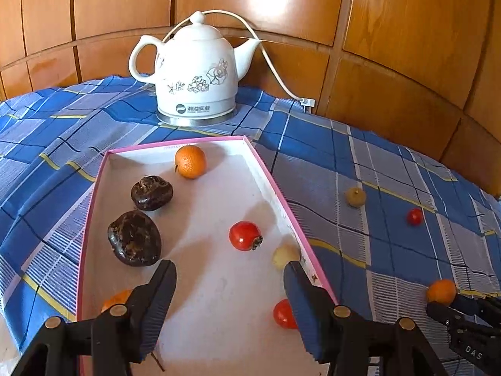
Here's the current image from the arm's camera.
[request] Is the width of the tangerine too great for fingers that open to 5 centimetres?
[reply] no
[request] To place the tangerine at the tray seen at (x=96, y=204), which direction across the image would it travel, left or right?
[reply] left
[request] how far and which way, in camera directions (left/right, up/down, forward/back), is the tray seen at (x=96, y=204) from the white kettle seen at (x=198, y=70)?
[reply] left by 8.9 centimetres, down by 20.5 centimetres, back by 10.4 centimetres
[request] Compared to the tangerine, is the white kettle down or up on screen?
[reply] up
